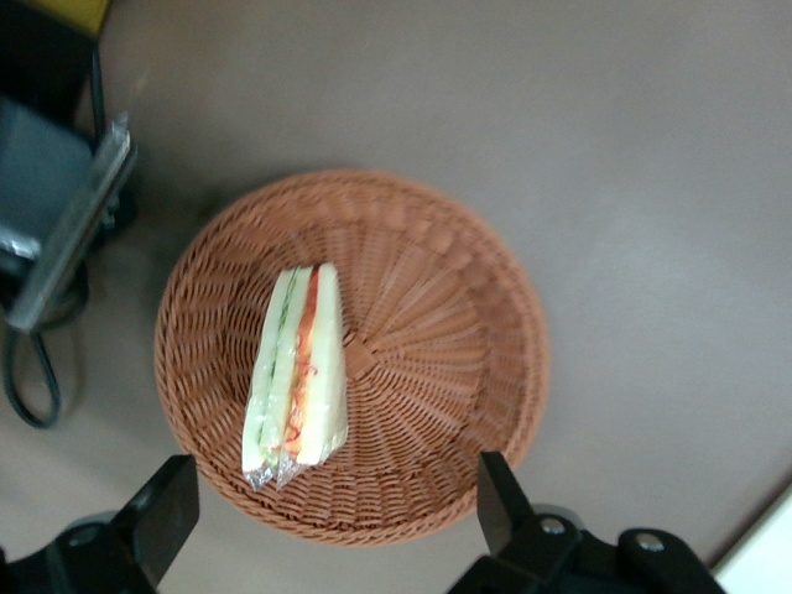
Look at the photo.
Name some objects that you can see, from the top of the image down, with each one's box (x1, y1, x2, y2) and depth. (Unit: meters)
1. brown wicker basket: [156, 171, 549, 546]; 0.388 m
2. wrapped sandwich: [241, 264, 348, 490]; 0.303 m

